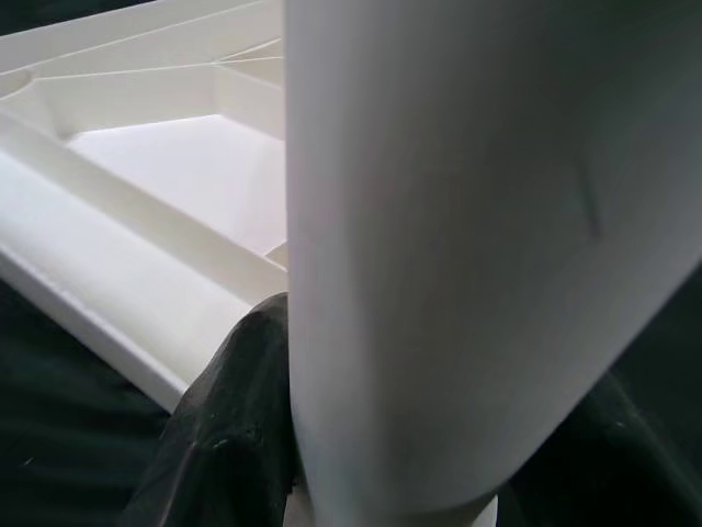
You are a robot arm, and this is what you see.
Pixel (501, 486) and pixel (154, 280): which one is nearer to the camera? -> Pixel (501, 486), I think.
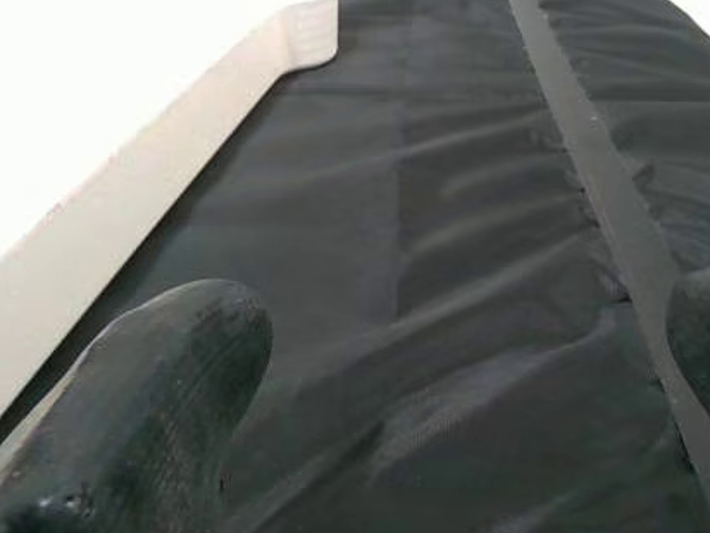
Pixel (56, 266) and pixel (242, 145): which one is nearer to the camera? -> Pixel (56, 266), I think.
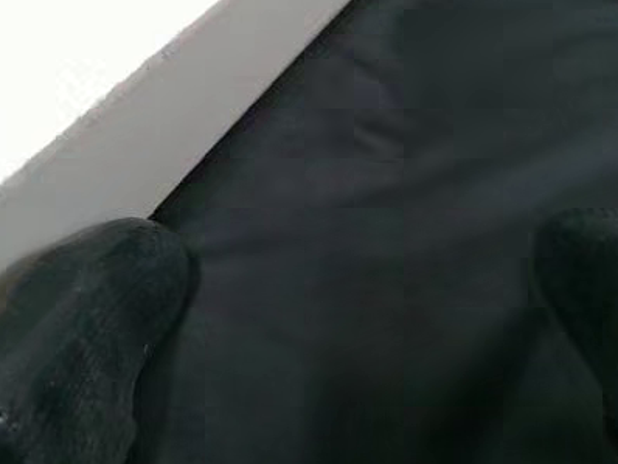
Pixel (485, 290) and pixel (556, 72): which one is nearer to the camera? -> Pixel (485, 290), I think.
